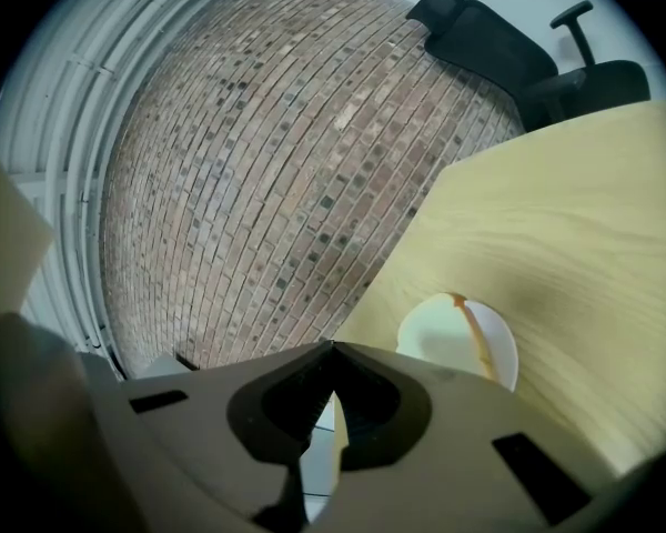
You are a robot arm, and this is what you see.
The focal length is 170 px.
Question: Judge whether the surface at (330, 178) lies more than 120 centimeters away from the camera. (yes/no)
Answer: No

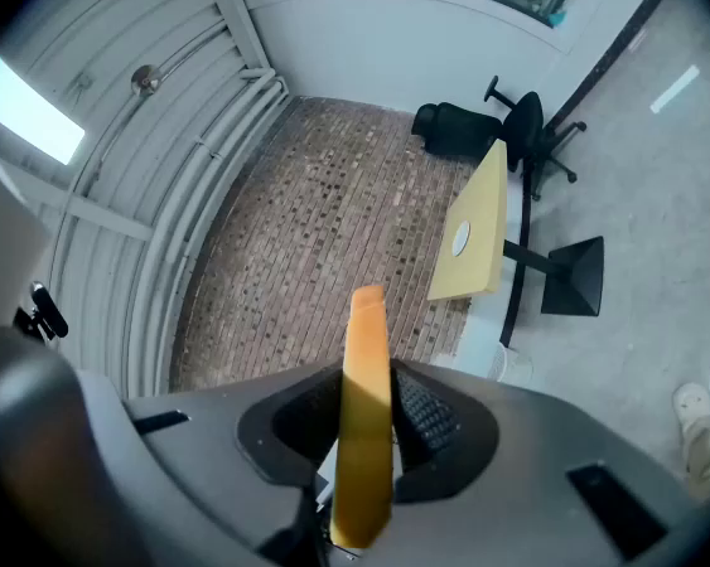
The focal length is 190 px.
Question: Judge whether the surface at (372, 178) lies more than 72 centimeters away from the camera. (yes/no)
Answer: Yes

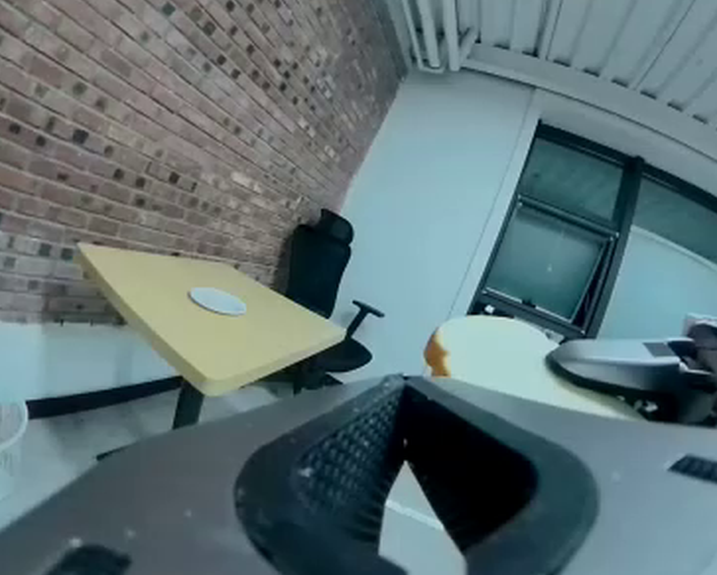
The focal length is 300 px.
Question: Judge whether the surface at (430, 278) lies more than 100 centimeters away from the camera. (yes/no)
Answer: Yes

